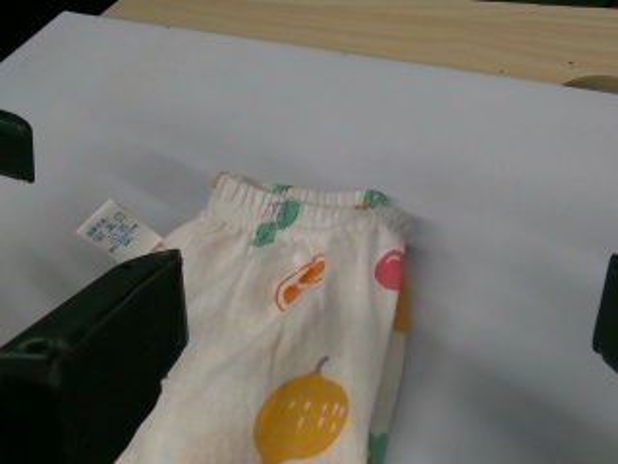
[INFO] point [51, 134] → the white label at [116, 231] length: 21 cm
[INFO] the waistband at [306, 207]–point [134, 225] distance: 8 cm
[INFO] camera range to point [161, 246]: 20 cm
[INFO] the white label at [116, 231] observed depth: 19 cm
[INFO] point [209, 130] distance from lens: 28 cm
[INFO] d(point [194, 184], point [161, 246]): 6 cm
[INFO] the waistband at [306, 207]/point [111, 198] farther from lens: point [111, 198]
